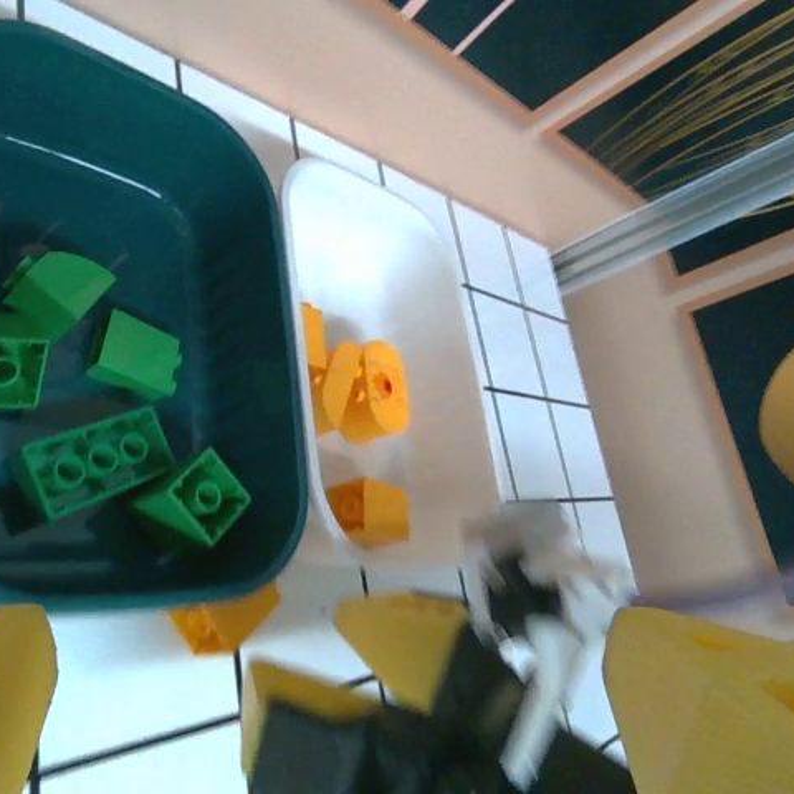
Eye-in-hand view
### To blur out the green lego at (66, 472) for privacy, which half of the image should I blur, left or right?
left

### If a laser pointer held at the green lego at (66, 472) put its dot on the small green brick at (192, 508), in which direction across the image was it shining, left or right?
right

